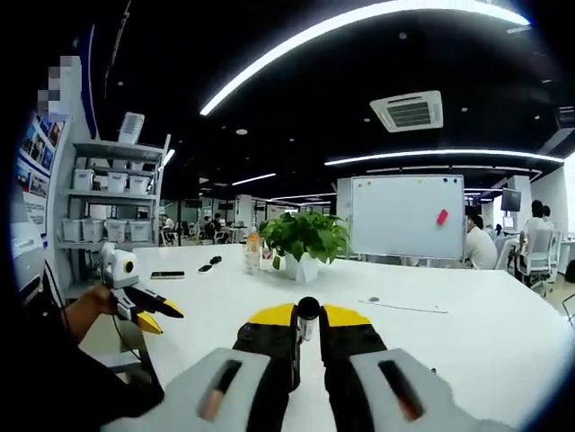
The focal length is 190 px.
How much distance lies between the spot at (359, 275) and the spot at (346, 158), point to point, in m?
about 3.838m
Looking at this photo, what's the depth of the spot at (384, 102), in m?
about 1.860m
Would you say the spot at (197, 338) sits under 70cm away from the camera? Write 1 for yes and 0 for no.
1
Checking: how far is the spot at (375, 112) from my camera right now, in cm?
about 211.1cm
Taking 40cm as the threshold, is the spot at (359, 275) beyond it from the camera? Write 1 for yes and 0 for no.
1
